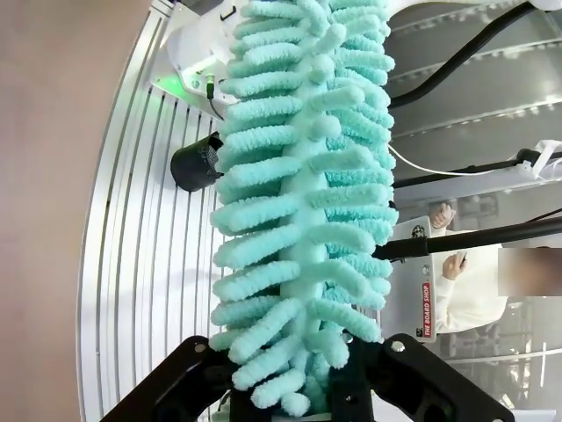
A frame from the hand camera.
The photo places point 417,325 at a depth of 31 inches.
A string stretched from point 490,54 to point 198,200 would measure 104 inches.
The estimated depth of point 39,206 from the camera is 9 inches.
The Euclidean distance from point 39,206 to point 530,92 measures 111 inches.
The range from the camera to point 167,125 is 21 inches.
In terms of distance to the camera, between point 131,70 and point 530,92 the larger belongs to point 530,92.
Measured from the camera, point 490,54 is 77 inches away.
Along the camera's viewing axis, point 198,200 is 22 inches out.
